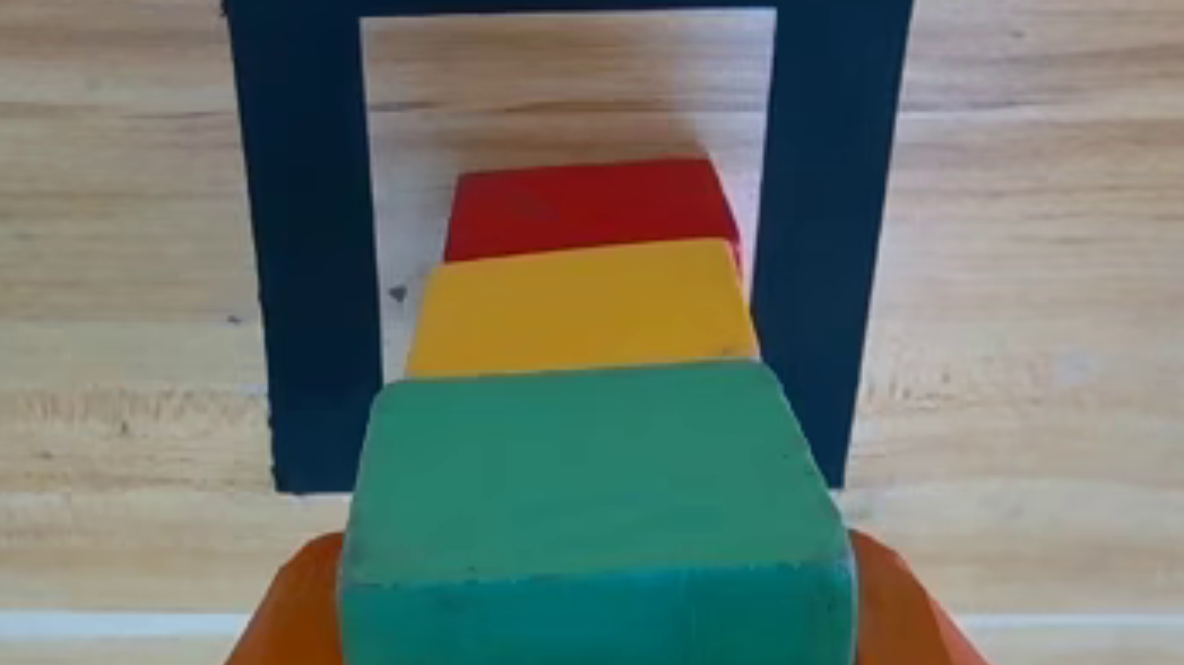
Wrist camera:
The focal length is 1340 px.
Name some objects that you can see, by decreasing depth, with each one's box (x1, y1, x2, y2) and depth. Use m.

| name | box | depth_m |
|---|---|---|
| red block | [444, 159, 740, 261] | 0.193 |
| yellow block | [407, 238, 757, 377] | 0.153 |

